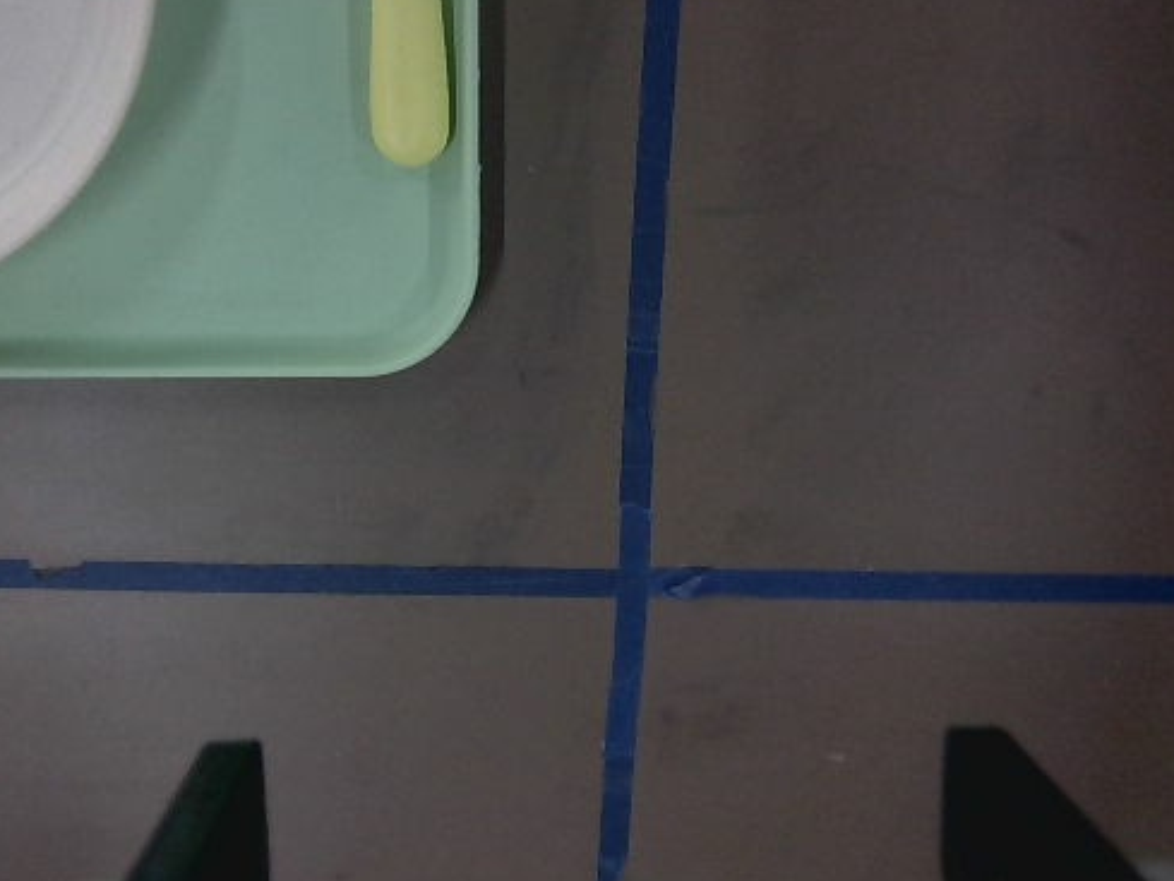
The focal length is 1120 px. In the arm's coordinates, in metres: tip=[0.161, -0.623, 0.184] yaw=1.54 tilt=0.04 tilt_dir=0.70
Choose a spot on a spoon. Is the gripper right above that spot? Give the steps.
Spoon: at (409, 82)
Going straight down, the gripper lands at: (539, 461)
Offset right in the picture ≈ -0.035 m
Offset up in the picture ≈ 0.114 m
Picture right, in the arm's axes = (cos(yaw), sin(yaw)) = (cos(1.54), sin(1.54)) = (0.031, 1.000)
Picture up, in the arm's axes = (-sin(yaw), cos(yaw)) = (-1.000, 0.031)
Move = offset right · picture right + offset up · picture up = -0.035 · (0.031, 1.000) + 0.114 · (-1.000, 0.031) = (-0.115, -0.031) m
New position = tip + move = (0.161, -0.623) + (-0.115, -0.031) = (0.046, -0.654) m
Distance to move = √((-0.115)² + (-0.031)²) = 0.119 m
Lined up (within 0.02 m)? 0.119 ≥ 0.02, so no
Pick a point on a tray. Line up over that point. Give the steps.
Tray: at (246, 238)
Going straight down, the gripper lands at: (539, 461)
Offset right in the picture ≈ -0.085 m
Offset up in the picture ≈ 0.071 m
Picture right, in the arm's axes = (cos(yaw), sin(yaw)) = (cos(1.54), sin(1.54)) = (0.031, 1.000)
Picture up, in the arm's axes = (-sin(yaw), cos(yaw)) = (-1.000, 0.031)
Move = offset right · picture right + offset up · picture up = -0.085 · (0.031, 1.000) + 0.071 · (-1.000, 0.031) = (-0.074, -0.083) m
New position = tip + move = (0.161, -0.623) + (-0.074, -0.083) = (0.087, -0.706) m
Distance to move = √((-0.074)² + (-0.083)²) = 0.111 m
Lined up before moving (within 0.02 m)? 0.111 ≥ 0.02, so no
